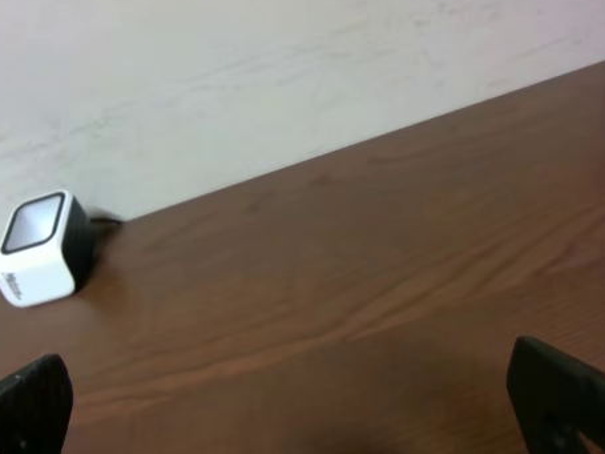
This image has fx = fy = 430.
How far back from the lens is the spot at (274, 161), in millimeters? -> 602
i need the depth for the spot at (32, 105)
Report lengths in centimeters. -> 51.0
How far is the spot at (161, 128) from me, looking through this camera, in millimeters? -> 552
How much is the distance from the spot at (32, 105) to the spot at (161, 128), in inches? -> 6.1
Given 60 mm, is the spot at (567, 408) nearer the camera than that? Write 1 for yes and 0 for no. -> 0
